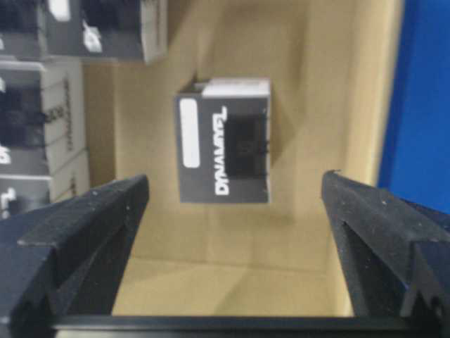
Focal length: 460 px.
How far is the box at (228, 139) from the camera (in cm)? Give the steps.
Physical size ~ 4.8 cm
Edges: (176, 139), (269, 140)
Size in pixels = sqrt((269 - 176)**2 + (140 - 139)**2) = 93 px
Distance from the camera = focal length * physical size / size in pixels = 460 * 4.8 / 93 = 23.7 cm
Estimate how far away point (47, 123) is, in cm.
24.2
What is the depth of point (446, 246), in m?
0.09
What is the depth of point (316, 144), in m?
0.28
